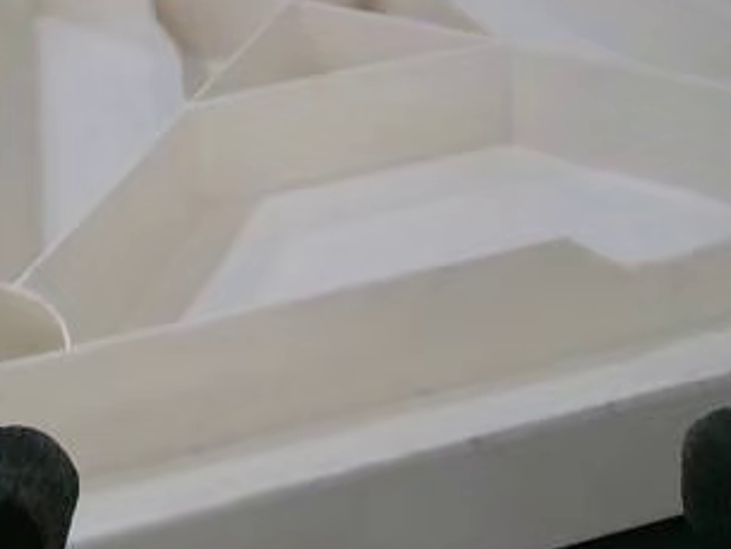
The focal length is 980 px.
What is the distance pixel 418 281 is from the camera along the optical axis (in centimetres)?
16.9

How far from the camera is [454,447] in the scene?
153mm

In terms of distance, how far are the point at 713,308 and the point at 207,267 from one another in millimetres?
126

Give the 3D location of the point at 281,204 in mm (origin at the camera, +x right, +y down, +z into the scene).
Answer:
(-24, -19, 279)

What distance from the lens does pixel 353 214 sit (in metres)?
0.272

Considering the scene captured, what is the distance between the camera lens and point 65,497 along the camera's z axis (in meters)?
0.096

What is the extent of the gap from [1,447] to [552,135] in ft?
0.735

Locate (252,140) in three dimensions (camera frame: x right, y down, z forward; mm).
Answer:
(-32, -37, 278)

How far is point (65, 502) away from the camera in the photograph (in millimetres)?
96

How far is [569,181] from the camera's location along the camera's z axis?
27.7cm

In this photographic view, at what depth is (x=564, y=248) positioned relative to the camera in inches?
6.77

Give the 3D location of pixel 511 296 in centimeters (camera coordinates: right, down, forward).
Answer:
(2.5, 0.4, 17.2)

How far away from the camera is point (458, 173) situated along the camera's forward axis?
28.7 cm

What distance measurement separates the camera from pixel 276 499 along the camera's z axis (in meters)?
0.148
